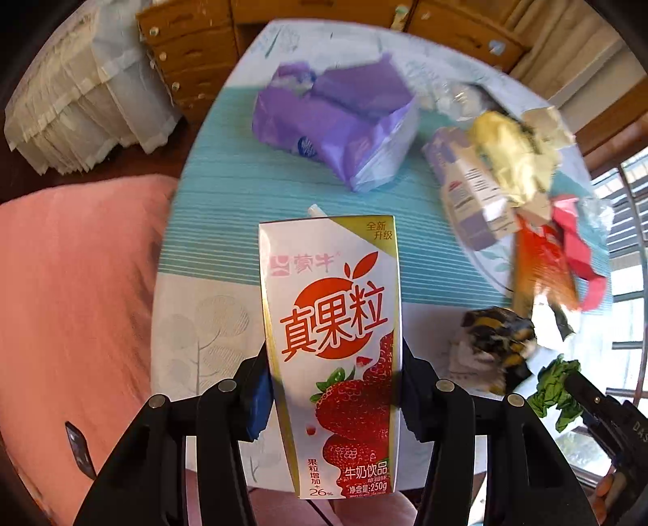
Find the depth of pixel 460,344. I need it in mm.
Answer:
About 161 mm from the camera.
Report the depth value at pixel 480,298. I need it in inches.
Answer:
7.6 in.
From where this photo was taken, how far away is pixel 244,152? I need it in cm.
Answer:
Estimated at 20.5 cm.
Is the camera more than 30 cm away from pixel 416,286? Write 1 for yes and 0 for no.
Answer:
0
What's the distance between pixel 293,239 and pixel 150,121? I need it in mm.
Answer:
It's about 1219 mm.
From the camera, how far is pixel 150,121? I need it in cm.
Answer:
That's 71.1 cm.
